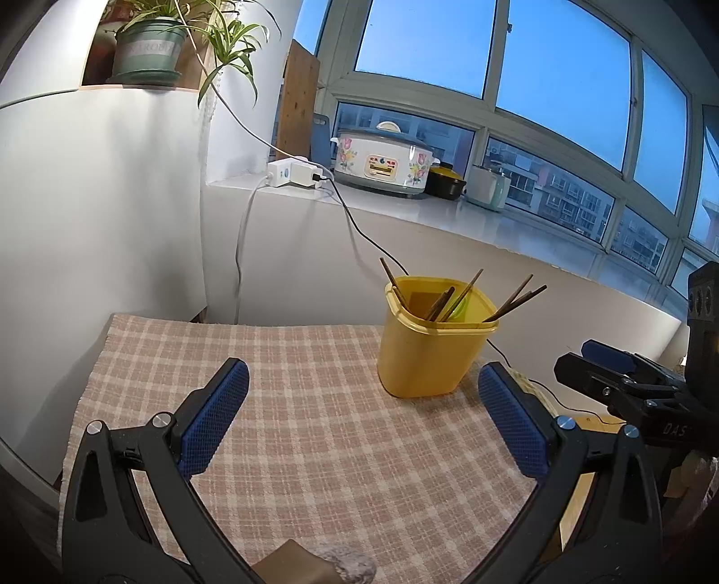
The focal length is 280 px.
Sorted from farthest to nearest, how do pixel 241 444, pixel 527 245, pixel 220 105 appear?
1. pixel 527 245
2. pixel 220 105
3. pixel 241 444

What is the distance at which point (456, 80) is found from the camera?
0.914 m

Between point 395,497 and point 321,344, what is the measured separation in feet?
0.852

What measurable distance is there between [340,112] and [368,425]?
1222mm

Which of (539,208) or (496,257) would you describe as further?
(539,208)

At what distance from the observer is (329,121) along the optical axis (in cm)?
106.9

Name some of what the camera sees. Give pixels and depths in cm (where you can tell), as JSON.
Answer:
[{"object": "rice cooker", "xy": [382, 163], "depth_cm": 61.8}, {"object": "yellow plastic cup", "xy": [428, 351], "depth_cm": 30.7}, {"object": "small pot", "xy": [444, 181], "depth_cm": 84.8}, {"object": "trailing black cable", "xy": [358, 230]}, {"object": "checked cloth", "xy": [314, 426], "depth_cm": 30.0}, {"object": "power strip", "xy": [292, 173], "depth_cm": 55.3}]

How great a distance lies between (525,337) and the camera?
0.538m

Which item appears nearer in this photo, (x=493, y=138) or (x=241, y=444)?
(x=241, y=444)

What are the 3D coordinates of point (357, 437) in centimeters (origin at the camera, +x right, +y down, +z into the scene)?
(-0.7, 17.9, 29.8)

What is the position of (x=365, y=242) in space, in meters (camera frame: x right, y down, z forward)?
(0.004, -0.083, 0.508)

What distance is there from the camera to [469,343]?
1.029ft

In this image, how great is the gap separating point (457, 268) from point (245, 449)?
451 millimetres

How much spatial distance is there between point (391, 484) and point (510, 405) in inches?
9.69

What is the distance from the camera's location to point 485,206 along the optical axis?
0.926m

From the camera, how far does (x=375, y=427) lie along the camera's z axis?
31.5 cm

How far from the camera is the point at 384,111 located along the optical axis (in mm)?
1042

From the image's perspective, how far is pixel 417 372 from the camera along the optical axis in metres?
0.331
